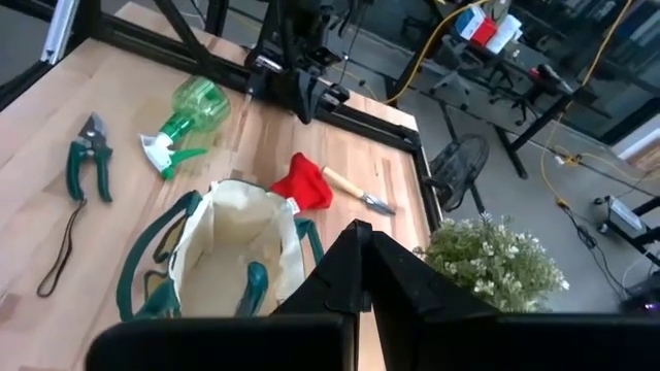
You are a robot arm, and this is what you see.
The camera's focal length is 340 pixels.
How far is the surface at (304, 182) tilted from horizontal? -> about 24 degrees
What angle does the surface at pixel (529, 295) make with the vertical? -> about 53 degrees
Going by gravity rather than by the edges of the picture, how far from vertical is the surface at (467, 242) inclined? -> about 37 degrees
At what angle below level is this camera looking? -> about 42 degrees
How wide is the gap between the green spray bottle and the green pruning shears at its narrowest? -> about 1.7 inches
